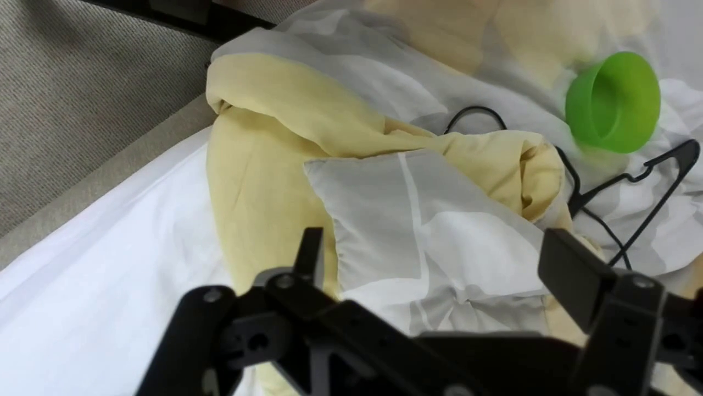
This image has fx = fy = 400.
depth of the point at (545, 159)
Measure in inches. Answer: About 15.5 inches
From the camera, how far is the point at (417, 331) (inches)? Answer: About 13.9 inches
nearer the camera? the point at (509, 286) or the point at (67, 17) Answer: The point at (509, 286)
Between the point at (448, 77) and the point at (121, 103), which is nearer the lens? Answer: The point at (448, 77)
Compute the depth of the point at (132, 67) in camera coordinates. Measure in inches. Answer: About 35.3 inches
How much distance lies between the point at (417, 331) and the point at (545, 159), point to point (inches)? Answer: About 8.2 inches
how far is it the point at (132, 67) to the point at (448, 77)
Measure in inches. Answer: About 30.7 inches
